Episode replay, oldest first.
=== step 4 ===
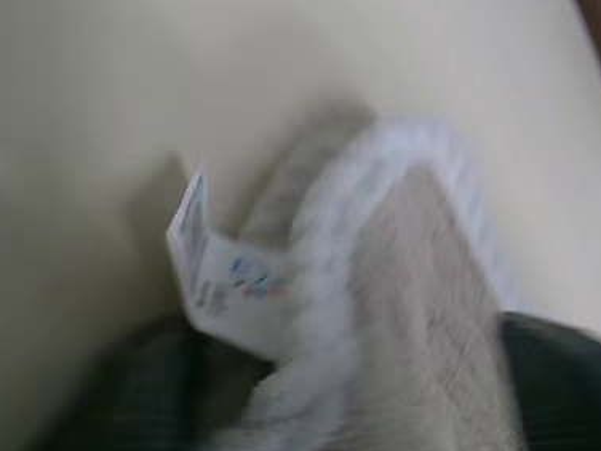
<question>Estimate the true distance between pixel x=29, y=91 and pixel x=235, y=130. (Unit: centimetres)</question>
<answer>3.7 centimetres</answer>
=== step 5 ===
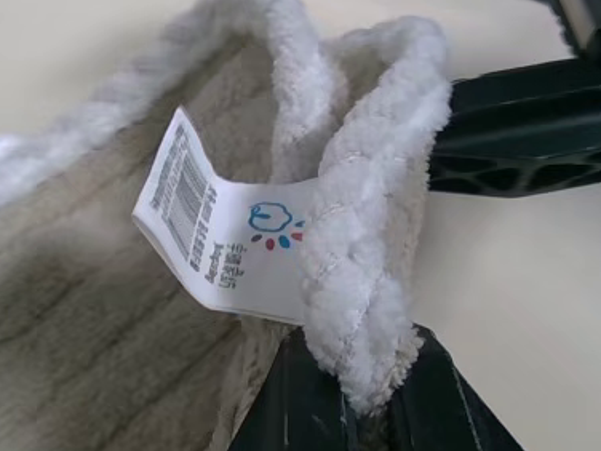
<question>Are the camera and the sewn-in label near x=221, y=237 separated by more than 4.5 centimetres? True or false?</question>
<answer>True</answer>
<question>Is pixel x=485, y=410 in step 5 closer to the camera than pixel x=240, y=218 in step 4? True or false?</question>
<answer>True</answer>
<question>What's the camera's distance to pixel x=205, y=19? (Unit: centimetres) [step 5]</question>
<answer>15.8 centimetres</answer>
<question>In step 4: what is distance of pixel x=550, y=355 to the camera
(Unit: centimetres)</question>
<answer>8.5 centimetres</answer>
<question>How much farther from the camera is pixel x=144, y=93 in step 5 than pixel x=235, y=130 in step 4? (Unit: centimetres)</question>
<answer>4.5 centimetres</answer>
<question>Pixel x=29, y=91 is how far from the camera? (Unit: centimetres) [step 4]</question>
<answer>8.8 centimetres</answer>
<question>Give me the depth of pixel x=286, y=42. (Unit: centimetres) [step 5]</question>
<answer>12.4 centimetres</answer>
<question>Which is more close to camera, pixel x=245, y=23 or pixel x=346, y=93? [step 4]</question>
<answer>Pixel x=245, y=23</answer>
